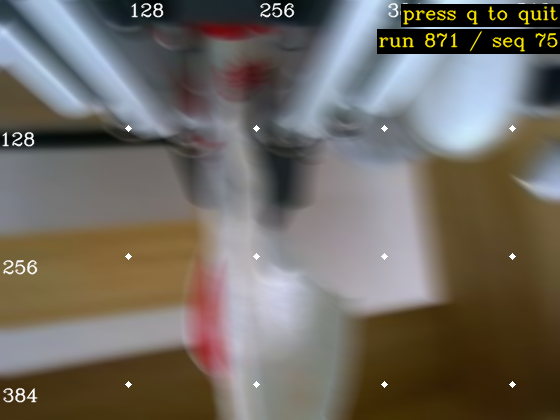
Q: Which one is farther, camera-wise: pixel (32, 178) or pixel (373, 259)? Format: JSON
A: {"answer": "pixel (373, 259)"}
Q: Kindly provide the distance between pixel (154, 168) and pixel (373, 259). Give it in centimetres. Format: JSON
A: {"answer_cm": 80.8}
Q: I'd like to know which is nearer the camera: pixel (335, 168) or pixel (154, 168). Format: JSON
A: {"answer": "pixel (154, 168)"}
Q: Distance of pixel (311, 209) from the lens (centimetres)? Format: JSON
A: {"answer_cm": 109.1}
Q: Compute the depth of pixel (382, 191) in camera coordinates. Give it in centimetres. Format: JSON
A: {"answer_cm": 115.5}
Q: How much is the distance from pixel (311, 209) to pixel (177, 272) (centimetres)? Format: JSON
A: {"answer_cm": 75.5}
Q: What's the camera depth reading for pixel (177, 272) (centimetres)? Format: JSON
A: {"answer_cm": 38.7}
